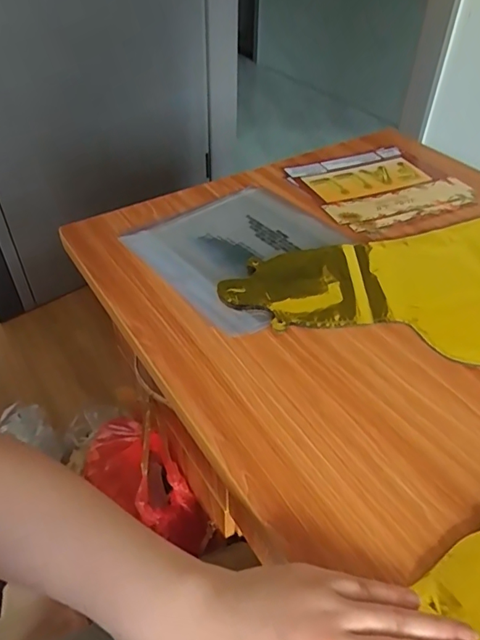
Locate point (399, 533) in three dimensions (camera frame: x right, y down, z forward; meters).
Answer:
(0.106, 0.141, 0.326)

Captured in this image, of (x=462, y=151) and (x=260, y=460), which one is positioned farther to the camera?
(x=462, y=151)

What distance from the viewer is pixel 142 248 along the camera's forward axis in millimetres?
545

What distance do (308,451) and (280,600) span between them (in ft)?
0.383

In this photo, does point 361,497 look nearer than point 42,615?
Yes

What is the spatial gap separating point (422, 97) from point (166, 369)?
2.497 ft

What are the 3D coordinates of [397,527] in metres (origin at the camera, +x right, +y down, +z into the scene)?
(0.105, 0.139, 0.330)

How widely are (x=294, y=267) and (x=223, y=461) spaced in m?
0.228

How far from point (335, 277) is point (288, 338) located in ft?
0.316

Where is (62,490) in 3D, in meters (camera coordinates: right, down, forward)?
(-0.119, 0.115, 0.330)

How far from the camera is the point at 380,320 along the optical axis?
0.471 metres

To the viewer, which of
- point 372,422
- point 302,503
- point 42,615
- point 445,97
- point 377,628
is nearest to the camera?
point 377,628

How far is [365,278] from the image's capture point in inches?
19.87

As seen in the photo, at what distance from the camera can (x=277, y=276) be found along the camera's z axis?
1.634 ft

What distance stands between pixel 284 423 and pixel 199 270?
19.9cm

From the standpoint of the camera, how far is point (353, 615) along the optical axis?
10.59 inches

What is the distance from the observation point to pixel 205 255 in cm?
53.8

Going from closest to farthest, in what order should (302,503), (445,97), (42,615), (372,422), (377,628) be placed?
(377,628) < (302,503) < (372,422) < (42,615) < (445,97)

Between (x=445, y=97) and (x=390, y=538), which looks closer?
(x=390, y=538)

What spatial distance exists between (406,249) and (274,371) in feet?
0.764

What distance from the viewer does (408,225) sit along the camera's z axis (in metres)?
0.589

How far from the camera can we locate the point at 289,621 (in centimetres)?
26.3

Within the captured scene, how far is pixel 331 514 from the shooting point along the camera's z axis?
33.7 cm
